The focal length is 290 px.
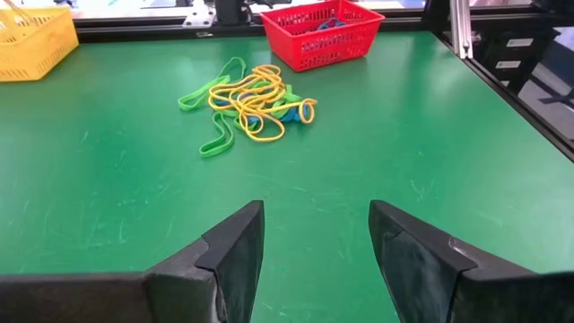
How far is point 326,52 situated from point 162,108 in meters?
0.227

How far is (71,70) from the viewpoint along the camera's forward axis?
1.384ft

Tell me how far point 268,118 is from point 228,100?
0.057m

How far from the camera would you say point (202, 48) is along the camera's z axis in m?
0.470

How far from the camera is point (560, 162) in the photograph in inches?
10.90

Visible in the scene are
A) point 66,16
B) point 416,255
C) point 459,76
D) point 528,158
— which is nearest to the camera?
point 416,255

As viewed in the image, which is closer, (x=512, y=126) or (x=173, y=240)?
(x=173, y=240)

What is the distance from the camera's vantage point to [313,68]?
0.416 metres

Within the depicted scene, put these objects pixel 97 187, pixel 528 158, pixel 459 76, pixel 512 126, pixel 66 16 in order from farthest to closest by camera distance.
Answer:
pixel 66 16, pixel 459 76, pixel 512 126, pixel 528 158, pixel 97 187

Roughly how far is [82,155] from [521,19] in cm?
70.3

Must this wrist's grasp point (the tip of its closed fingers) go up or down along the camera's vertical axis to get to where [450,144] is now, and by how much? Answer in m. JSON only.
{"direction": "up", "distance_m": 0.039}

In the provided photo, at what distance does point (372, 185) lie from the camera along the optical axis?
257 millimetres

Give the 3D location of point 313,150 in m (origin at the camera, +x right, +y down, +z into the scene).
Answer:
(0.024, -0.014, 0.292)

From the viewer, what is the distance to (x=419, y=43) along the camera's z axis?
1.572 feet

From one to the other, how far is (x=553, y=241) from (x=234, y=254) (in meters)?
0.260

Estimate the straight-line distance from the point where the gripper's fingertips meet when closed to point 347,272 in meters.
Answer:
0.111

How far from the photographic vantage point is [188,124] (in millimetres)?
325

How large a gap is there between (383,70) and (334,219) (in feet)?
0.889

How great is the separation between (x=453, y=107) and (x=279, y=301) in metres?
0.302

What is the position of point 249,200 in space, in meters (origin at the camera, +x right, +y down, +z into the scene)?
(-0.034, 0.031, 0.247)

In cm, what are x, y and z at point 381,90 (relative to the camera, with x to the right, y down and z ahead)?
(11.9, -9.6, 37.4)

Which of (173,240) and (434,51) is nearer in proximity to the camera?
(173,240)

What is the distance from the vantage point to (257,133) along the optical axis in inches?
12.24

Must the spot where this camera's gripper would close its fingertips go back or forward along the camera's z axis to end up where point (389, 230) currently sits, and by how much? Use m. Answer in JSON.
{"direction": "back", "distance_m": 0.023}

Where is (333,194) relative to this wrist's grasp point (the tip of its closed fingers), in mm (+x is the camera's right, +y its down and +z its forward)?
(27, 7, 141)

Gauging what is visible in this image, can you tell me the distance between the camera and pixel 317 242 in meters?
0.217

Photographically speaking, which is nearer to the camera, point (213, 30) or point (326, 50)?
point (326, 50)
